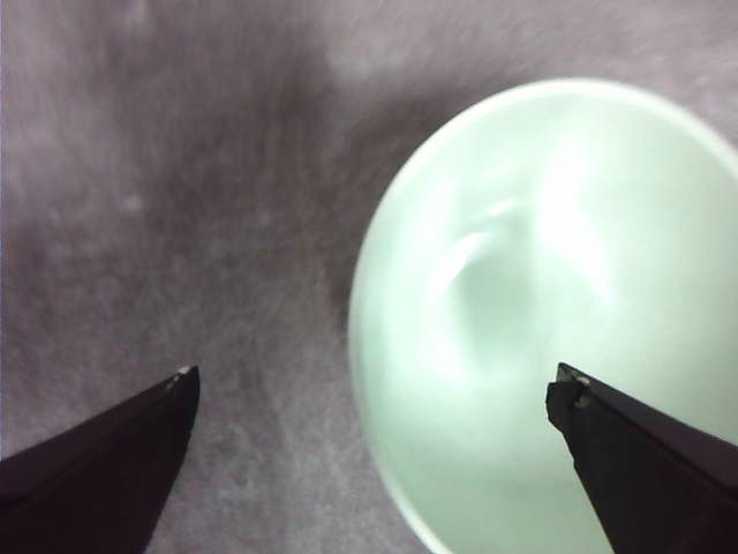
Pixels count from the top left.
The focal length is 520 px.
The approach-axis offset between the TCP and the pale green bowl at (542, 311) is 7 centimeters.
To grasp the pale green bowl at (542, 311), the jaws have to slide right.
